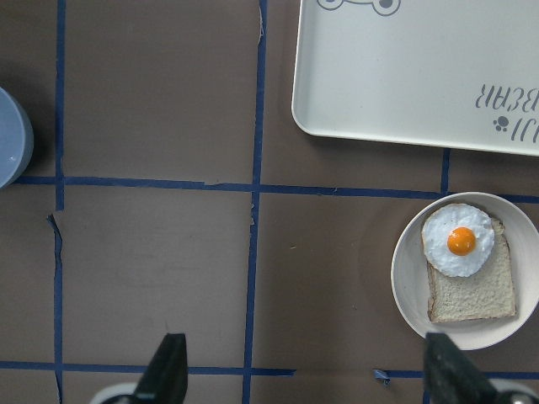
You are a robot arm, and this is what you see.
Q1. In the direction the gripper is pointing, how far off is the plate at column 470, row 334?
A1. 32.8 cm.

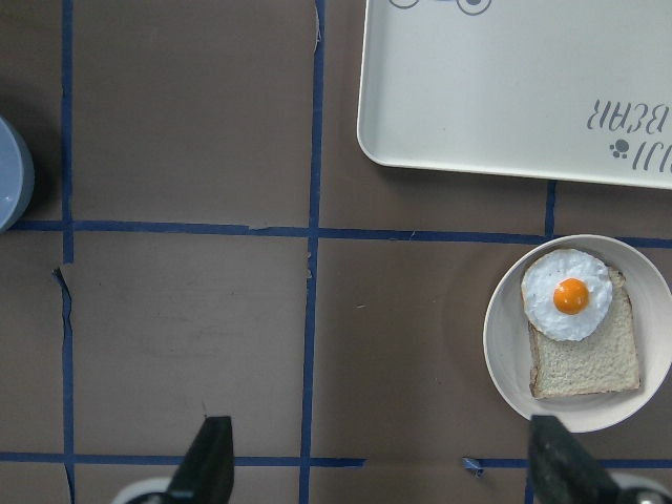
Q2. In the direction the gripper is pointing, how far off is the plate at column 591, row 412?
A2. 32.6 cm.

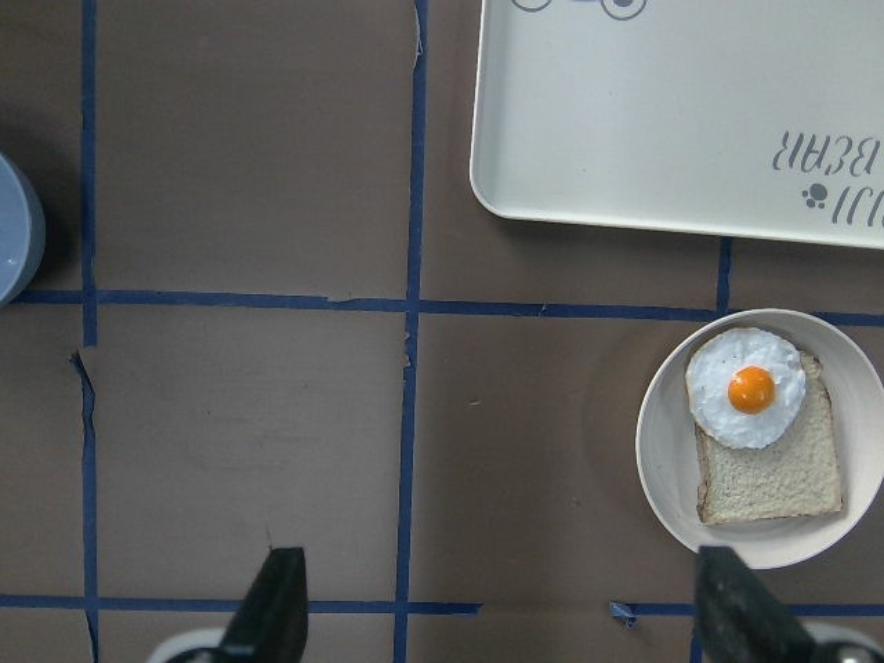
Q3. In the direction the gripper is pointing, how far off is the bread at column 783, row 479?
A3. 32.5 cm.

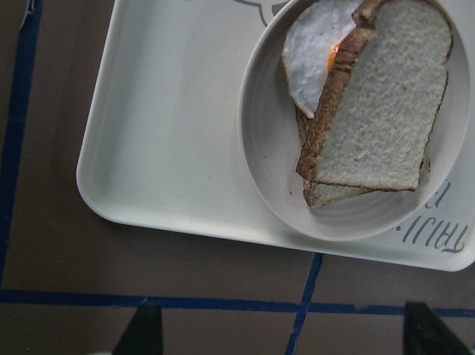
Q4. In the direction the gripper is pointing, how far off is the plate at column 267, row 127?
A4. 13.8 cm.

